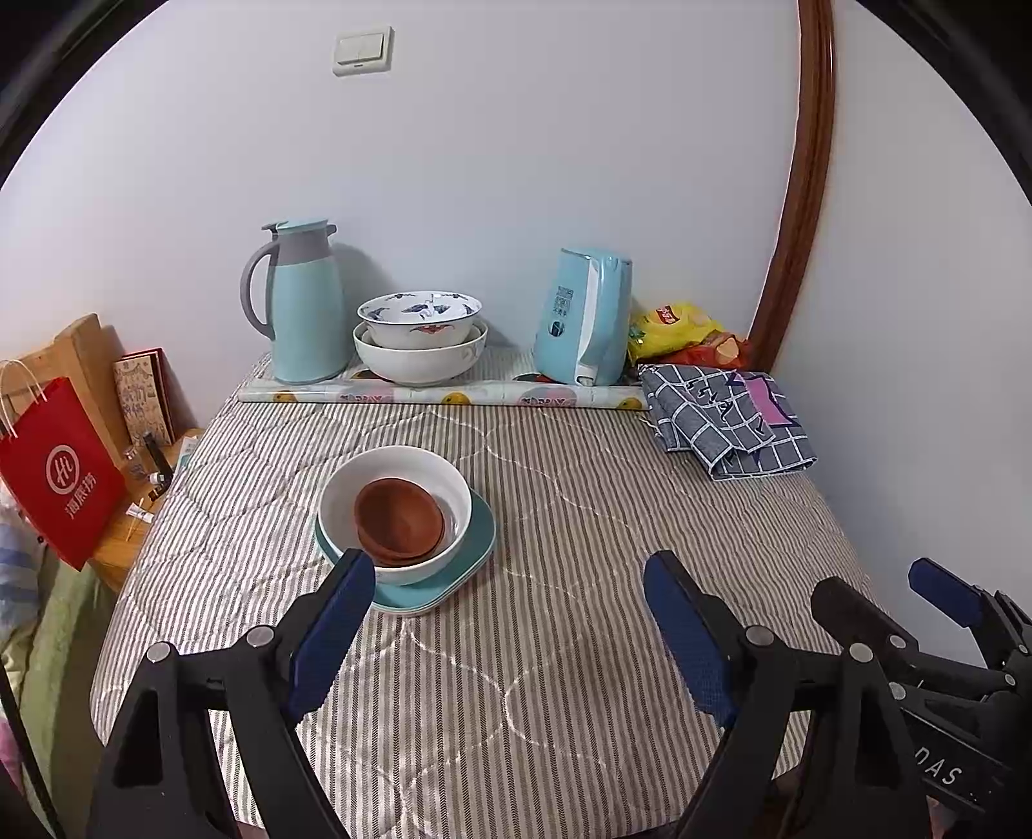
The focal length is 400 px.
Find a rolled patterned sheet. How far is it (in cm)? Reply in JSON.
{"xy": [446, 392], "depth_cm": 51.5}
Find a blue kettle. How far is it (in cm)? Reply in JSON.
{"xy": [584, 317], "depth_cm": 51.5}
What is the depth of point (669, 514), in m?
0.413
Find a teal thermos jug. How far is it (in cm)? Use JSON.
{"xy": [304, 304], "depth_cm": 46.9}
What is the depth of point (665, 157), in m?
0.495
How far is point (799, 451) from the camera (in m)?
0.481
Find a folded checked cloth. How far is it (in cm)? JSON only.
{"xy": [729, 420], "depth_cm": 50.9}
